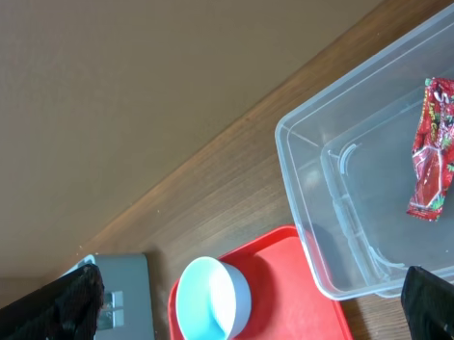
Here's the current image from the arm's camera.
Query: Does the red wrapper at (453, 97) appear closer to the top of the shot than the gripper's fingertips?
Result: Yes.
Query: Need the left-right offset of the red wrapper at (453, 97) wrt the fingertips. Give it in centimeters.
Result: Right by 19.0 centimeters.
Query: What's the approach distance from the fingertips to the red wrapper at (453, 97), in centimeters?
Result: Around 22.5 centimeters.
